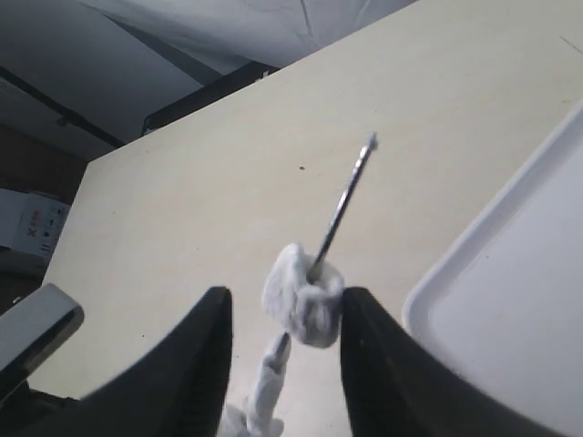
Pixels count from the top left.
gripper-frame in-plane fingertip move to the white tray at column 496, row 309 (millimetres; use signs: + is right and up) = [+145, -109]
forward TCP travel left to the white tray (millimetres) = 163
